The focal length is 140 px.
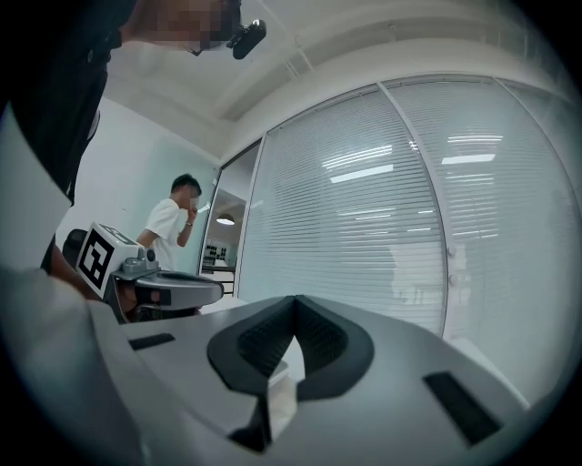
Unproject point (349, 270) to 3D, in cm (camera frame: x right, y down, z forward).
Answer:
(23.6, 16.5, 53.0)

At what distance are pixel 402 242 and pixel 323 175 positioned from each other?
51.4 cm

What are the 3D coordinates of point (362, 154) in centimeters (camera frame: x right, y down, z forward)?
(36.4, -39.8, 61.6)

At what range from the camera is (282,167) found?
3.022ft

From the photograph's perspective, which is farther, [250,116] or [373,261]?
[250,116]

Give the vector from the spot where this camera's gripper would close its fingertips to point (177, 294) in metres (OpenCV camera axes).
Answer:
(-0.116, 0.015, 0.007)

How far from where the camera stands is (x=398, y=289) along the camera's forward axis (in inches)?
15.96

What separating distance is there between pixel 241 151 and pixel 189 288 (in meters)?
1.683

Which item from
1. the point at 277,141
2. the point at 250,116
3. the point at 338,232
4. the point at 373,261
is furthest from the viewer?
the point at 250,116

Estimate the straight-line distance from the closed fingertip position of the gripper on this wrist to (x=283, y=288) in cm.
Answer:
62.2

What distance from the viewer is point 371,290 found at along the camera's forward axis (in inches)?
18.21

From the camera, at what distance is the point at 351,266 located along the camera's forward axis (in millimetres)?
531

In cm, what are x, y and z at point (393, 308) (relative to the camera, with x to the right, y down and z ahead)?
(37.1, 28.5, 39.8)

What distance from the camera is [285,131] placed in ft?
3.416

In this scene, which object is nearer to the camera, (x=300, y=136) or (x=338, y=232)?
(x=338, y=232)

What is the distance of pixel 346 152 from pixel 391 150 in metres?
0.240

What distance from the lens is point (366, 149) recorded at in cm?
61.0

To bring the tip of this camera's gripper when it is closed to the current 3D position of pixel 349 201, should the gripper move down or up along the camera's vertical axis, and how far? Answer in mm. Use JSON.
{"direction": "up", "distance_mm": 188}

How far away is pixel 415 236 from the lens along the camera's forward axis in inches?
16.31

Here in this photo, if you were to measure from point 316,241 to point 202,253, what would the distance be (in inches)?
52.70

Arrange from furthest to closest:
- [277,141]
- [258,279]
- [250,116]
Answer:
[250,116], [277,141], [258,279]

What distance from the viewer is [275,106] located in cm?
126.5

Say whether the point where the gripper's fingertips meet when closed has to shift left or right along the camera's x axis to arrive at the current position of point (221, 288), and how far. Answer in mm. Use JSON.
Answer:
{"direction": "left", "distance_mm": 86}

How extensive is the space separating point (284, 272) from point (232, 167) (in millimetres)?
1700

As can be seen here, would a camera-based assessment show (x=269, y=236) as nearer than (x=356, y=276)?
No

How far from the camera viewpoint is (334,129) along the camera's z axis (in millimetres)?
757

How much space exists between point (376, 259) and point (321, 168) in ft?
1.826
